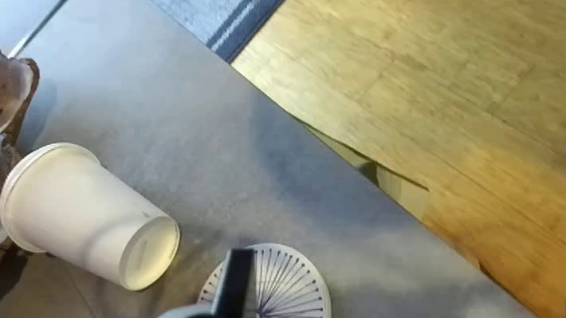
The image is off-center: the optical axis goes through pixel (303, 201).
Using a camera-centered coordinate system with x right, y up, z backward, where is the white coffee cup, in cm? [-14.8, -1.2, -40.5]
